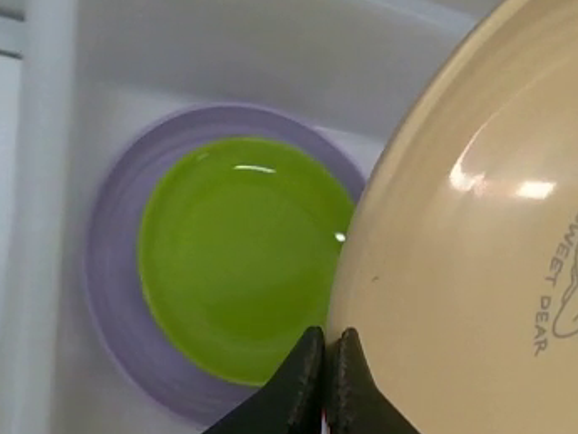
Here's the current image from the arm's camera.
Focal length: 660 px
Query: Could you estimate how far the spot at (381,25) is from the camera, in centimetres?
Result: 37.1 cm
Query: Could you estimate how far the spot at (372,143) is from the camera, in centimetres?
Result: 48.7 cm
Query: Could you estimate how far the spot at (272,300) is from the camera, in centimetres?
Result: 40.0 cm
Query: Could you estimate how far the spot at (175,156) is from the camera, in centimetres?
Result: 38.7 cm
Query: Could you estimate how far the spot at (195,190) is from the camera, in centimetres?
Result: 39.1 cm
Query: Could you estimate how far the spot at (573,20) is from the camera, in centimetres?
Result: 14.9 cm
